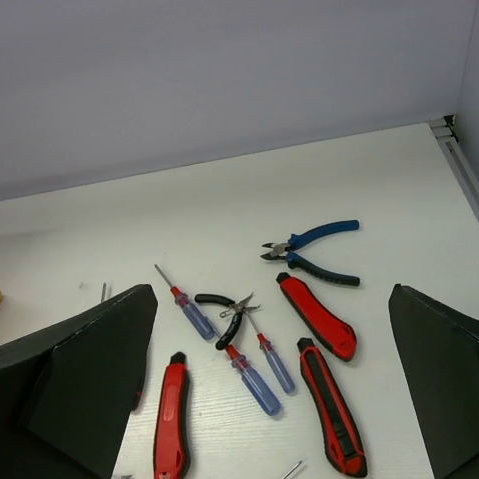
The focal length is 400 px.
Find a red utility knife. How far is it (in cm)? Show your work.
Position in the image: (171, 459)
Edges: (158, 415), (185, 415)
Size in pixels = 185 − 158 = 27 px
Physical size ≈ 3.1 cm
Distance from the camera = focal length × physical size ÷ size in pixels = 400 × 3.1 ÷ 27 = 45.9 cm
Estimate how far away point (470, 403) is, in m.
0.087
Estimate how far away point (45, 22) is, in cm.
58.3
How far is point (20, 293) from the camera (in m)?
0.646
